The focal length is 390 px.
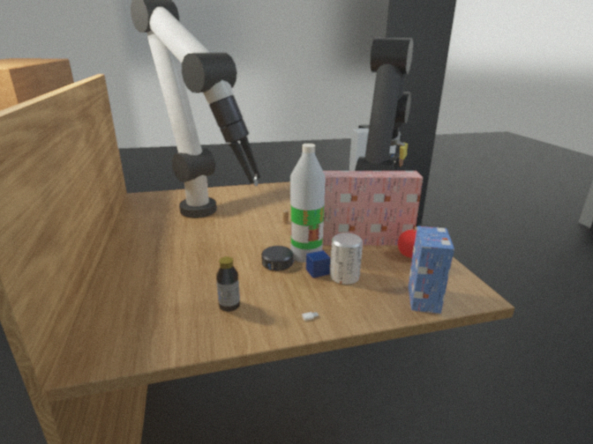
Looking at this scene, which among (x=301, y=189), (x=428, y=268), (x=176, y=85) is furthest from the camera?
(x=176, y=85)

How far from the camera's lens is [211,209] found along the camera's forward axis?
1.325 m

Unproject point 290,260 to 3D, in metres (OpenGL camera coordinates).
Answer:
(-0.015, -0.100, -1.019)

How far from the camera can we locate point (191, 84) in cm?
98.8

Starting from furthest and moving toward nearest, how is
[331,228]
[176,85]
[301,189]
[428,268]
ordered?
[176,85] → [331,228] → [301,189] → [428,268]

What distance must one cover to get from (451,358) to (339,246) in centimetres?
112.4

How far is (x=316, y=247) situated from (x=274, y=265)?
124mm

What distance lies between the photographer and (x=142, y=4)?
1.121 metres

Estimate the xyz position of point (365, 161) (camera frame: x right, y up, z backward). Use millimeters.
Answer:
(224, 195, -1251)

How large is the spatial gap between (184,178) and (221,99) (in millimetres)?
355

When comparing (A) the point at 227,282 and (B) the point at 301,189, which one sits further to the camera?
(B) the point at 301,189

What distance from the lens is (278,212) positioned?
1362mm

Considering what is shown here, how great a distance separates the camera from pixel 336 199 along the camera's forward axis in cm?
108.3

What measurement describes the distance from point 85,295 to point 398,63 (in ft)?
3.472

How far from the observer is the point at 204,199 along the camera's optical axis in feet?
4.339

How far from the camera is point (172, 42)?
3.462 feet

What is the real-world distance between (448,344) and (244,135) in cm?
138.0

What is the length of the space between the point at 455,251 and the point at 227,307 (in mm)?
2129

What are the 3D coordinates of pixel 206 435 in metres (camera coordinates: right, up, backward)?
(-0.317, -0.751, -1.373)

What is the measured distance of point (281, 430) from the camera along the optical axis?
1391 mm

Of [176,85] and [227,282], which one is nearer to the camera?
[227,282]

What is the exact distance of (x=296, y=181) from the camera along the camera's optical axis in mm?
970
